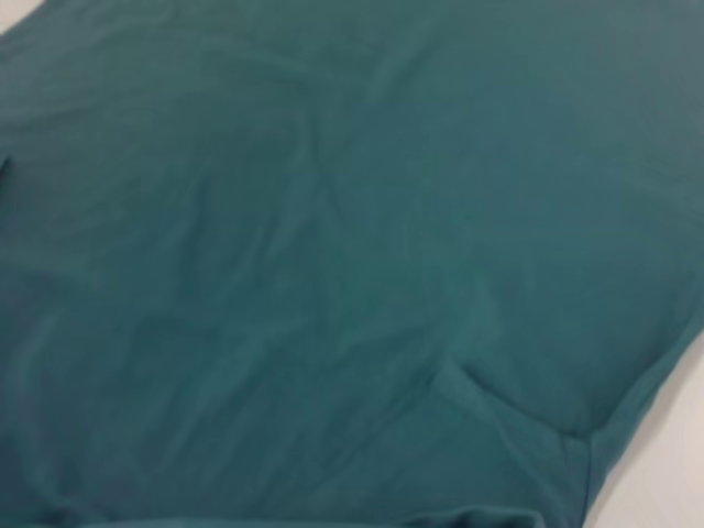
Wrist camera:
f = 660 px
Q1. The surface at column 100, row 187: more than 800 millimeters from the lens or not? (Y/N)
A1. N.

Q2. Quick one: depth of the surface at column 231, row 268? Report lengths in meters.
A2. ~0.375 meters.

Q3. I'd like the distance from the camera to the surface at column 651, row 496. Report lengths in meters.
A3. ~0.306 meters.

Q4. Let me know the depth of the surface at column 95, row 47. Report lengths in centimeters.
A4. ~49.9 centimeters.

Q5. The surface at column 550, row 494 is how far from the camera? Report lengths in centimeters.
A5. ~29.5 centimeters.

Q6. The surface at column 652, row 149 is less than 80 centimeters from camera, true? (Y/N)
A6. Y.

